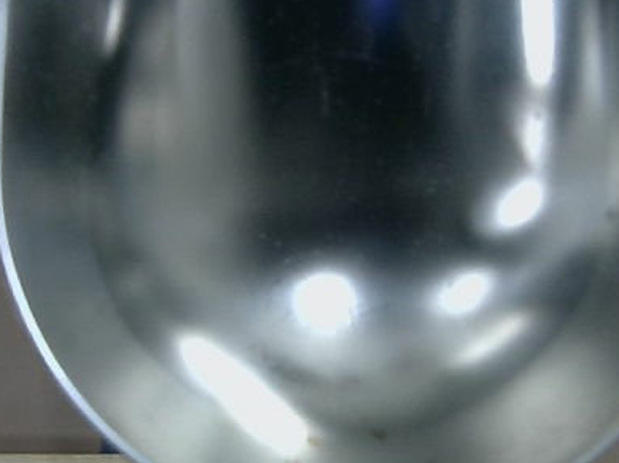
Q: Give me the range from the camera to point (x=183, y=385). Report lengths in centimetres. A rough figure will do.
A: Along the camera's viewing axis, point (x=183, y=385) is 9 cm out.
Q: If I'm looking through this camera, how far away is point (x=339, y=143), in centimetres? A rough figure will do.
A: Point (x=339, y=143) is at a depth of 9 cm.
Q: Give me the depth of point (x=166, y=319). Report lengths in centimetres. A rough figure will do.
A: Along the camera's viewing axis, point (x=166, y=319) is 9 cm out.
